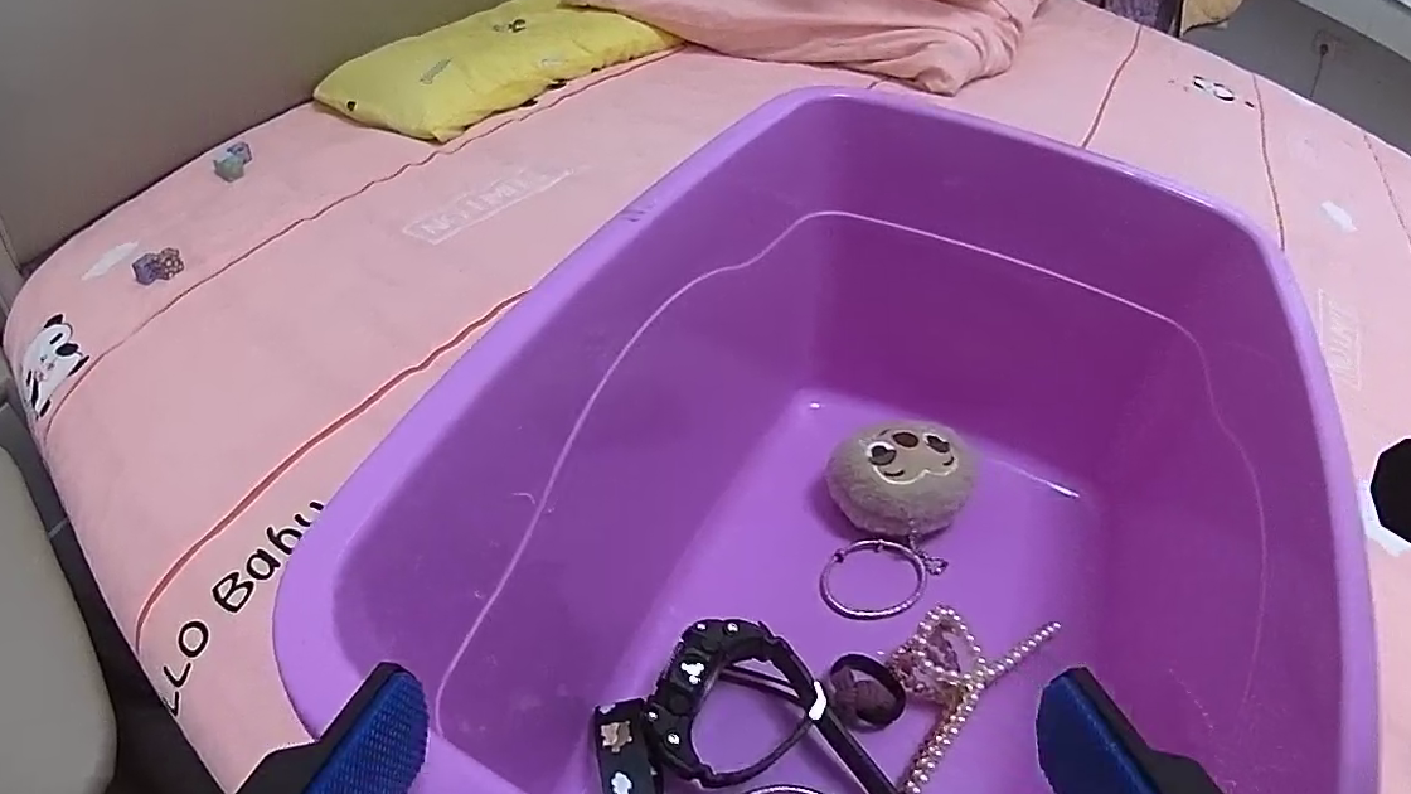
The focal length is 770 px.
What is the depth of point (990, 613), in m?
0.370
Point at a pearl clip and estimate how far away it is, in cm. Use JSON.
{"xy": [955, 673], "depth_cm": 32.0}
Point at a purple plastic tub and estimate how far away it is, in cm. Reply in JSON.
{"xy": [508, 421], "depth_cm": 21.2}
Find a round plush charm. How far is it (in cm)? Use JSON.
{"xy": [905, 474], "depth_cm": 37.8}
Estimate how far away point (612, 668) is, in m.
0.324
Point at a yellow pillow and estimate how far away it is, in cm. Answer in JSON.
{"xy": [483, 62], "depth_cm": 76.0}
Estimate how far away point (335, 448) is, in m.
0.418
